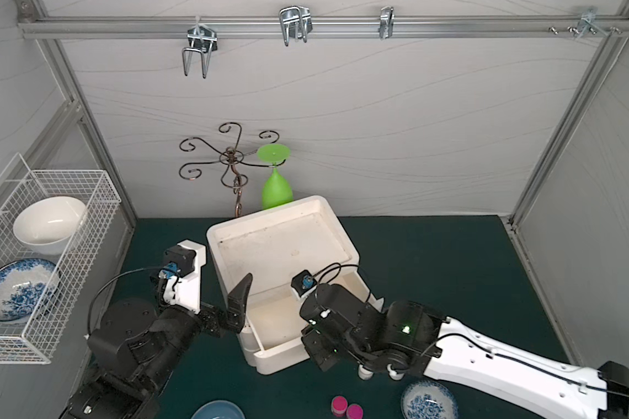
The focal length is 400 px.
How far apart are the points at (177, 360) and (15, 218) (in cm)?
44.7
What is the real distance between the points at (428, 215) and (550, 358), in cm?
82.2
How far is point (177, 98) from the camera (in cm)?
97.1
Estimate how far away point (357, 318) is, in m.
0.506
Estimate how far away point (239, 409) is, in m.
0.826
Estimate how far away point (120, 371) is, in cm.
43.9
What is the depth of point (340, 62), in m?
0.920
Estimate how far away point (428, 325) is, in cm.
48.5
